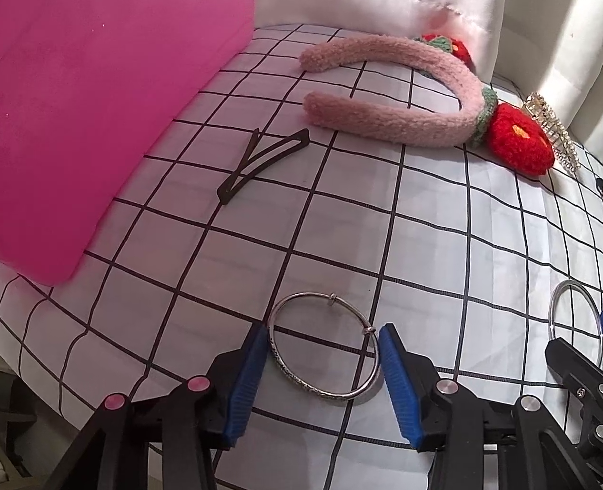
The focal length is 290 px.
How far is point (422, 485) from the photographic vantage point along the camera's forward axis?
0.293 feet

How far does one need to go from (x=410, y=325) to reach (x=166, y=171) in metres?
0.171

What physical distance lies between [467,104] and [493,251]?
0.128 m

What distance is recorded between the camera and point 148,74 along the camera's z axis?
14.0cm

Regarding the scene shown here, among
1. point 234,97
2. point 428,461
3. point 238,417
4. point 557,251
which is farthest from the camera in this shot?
point 234,97

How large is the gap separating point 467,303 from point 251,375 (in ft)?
0.369

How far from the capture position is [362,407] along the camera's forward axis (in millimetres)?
111

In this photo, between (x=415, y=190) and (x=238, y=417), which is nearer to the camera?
(x=238, y=417)

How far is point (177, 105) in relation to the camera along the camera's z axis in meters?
0.188

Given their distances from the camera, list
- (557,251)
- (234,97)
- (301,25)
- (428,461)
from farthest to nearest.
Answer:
(301,25), (234,97), (557,251), (428,461)

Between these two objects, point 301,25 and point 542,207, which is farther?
point 301,25

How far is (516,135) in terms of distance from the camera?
15.7 centimetres

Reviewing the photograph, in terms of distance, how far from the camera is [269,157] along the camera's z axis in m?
0.176

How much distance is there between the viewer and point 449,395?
0.066 meters

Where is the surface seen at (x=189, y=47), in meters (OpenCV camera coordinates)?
(-0.084, -0.143, 0.165)

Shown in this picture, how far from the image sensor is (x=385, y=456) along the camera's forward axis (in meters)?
0.099

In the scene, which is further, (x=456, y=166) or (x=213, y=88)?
(x=213, y=88)

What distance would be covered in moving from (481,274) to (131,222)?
20.5 cm

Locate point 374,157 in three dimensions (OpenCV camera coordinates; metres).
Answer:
(0.046, -0.056, 0.178)

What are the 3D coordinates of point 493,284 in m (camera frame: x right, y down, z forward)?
(0.107, 0.021, 0.137)

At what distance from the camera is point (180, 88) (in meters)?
0.182

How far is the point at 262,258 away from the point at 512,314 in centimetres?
14.1

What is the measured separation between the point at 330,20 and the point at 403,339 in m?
0.368
